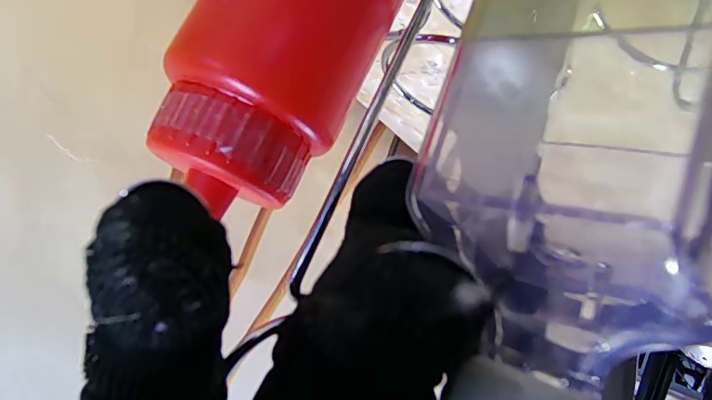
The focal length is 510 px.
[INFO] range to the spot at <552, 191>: 8.4 centimetres
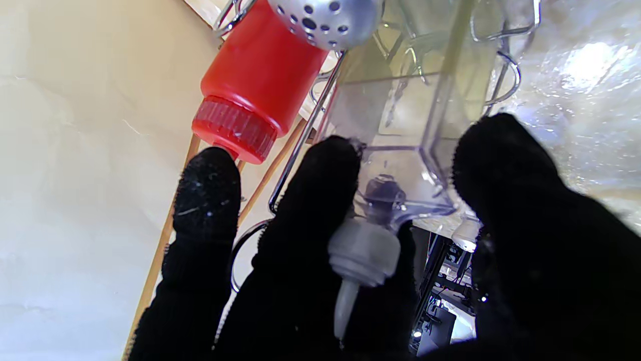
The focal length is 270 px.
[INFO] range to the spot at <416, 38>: 10.7 centimetres
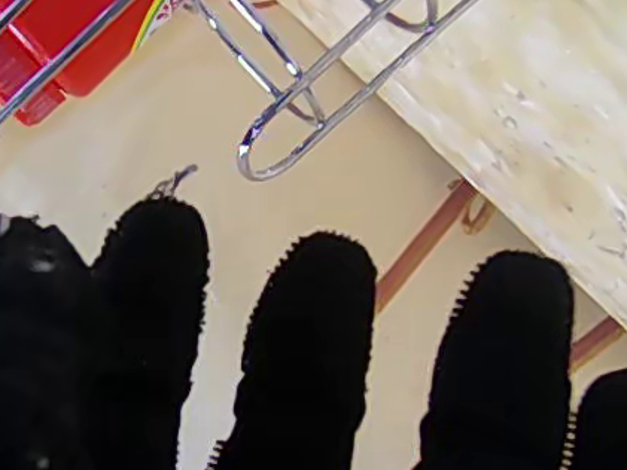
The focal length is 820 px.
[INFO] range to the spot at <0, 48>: 24.2 centimetres
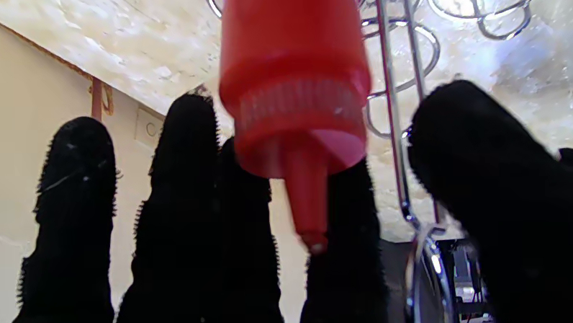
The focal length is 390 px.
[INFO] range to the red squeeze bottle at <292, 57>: 9.3 centimetres
